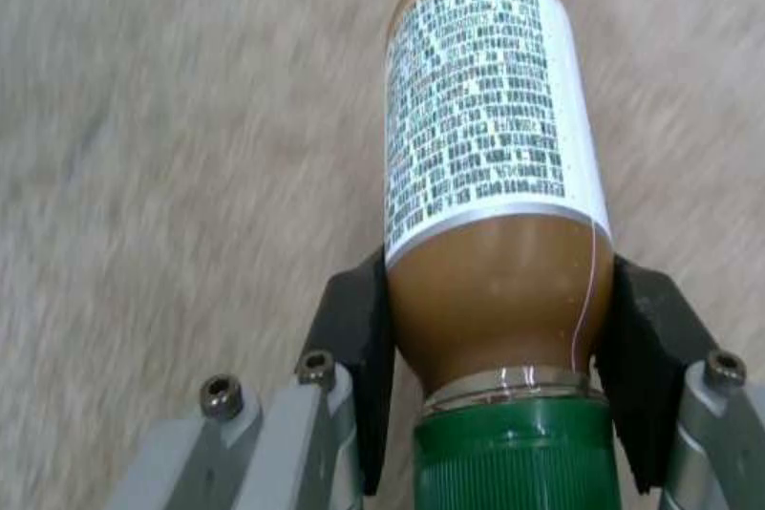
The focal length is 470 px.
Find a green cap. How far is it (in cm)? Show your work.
Position in the image: (517, 471)
Edges: (414, 476), (614, 460)
Span in pixels = √((614 − 414)² + (476 − 460)²) = 201 px
Physical span ≈ 4.1 cm
Depth = focal length × physical span / span in pixels = 470 × 4.1 / 201 = 9.6 cm
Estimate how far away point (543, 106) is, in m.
0.109
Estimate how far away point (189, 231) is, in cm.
15.9
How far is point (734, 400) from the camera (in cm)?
7.6
